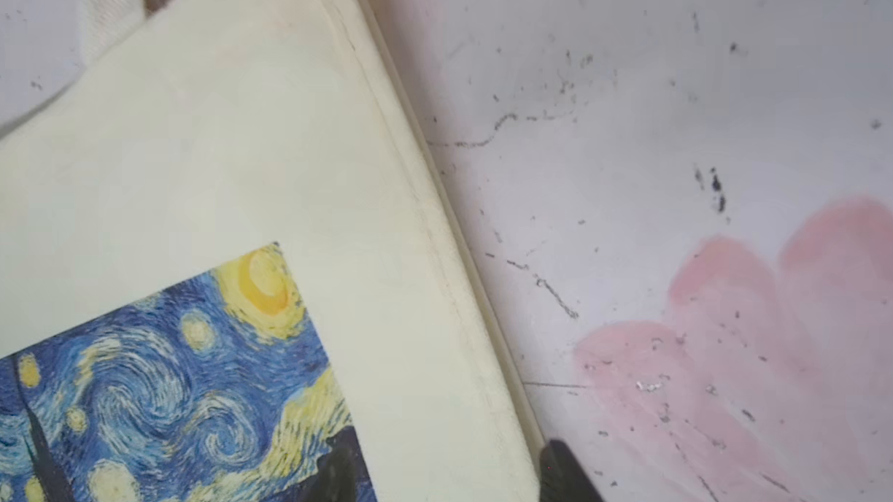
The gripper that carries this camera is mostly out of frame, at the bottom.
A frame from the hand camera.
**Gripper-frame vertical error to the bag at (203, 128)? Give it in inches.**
up 0.9 in

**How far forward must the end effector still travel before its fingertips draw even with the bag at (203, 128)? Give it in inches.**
approximately 4.6 in

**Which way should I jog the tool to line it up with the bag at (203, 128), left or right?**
left

